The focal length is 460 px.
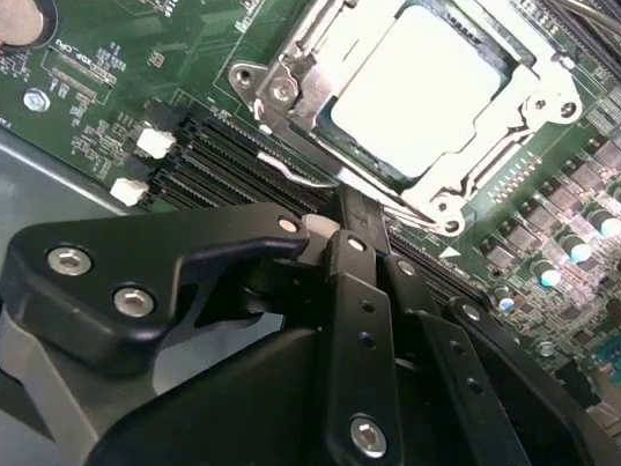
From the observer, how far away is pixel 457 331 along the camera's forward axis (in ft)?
0.327

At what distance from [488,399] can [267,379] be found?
0.040 metres

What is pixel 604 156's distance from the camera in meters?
0.157

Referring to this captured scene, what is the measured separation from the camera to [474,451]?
67 mm

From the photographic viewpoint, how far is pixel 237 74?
0.151 m

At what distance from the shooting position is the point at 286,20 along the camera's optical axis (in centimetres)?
14.2

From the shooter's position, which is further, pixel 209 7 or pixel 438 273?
pixel 438 273

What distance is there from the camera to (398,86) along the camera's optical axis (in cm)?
14.4

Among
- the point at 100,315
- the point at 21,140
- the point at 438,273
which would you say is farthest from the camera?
the point at 438,273

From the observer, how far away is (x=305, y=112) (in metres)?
0.150

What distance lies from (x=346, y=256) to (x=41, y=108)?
0.119 meters

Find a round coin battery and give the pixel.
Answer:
(4, 1)

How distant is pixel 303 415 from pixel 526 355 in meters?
0.066

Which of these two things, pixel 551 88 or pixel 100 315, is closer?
pixel 100 315

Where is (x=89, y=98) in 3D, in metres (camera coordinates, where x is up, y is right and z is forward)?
(0.045, -0.074, 0.155)

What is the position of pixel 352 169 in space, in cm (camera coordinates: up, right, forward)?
(2.3, 1.5, 16.4)

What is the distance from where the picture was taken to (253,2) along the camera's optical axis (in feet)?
0.459

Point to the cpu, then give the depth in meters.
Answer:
(419, 90), 0.145 meters
